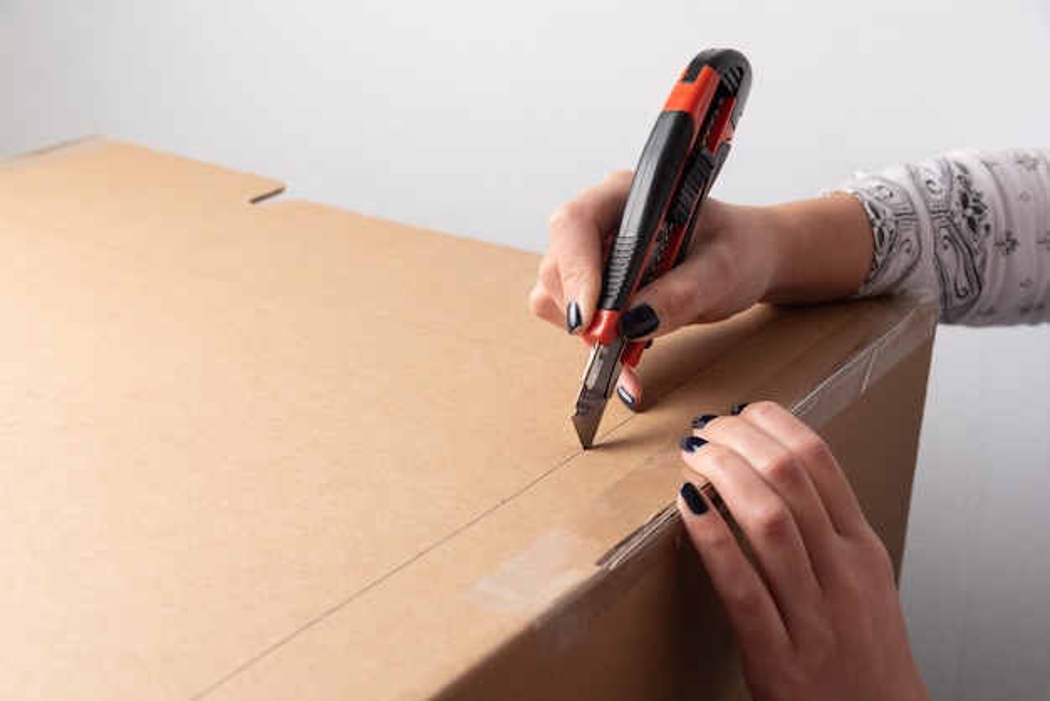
Is the utility knife more than 36 centimetres from where the picture was taken? Yep
How far away from the viewer does point column 980, row 44 sit (centimetres)? Don't use digits. One hundred fourteen centimetres
I need the depth offset of point column 987, row 47 relative to point column 644, row 292, please. Report lengths in centimetres. Don't use digits. Thirty-three centimetres
At what distance from the camera does point column 141, row 398 appear (centimetres)? Don't use digits. Eighty-three centimetres
Compute the norm of the vector from point column 987, row 47 to the utility knife located at column 660, row 213. Report lengths in centimetres. Don't use digits. Forty-two centimetres
From point column 980, row 44, how far is point column 141, row 398 (centimetres)? Don't use digits. Fifty-seven centimetres
